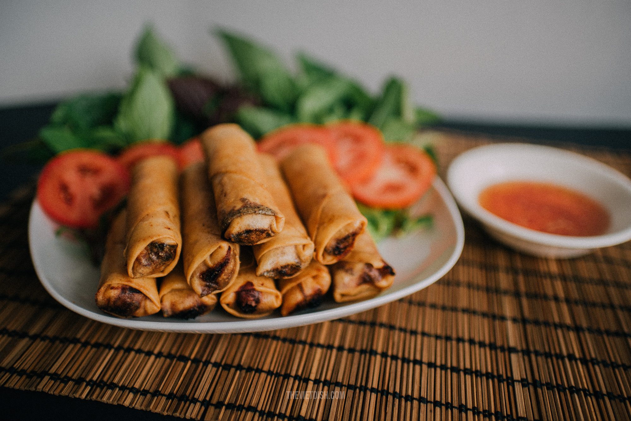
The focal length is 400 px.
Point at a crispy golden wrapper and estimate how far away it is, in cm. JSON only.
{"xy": [204, 236], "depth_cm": 18.3}
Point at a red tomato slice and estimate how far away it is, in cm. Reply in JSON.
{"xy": [81, 187], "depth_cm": 24.8}
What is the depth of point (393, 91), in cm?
33.8
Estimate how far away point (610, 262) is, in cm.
26.5
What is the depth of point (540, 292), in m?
0.24
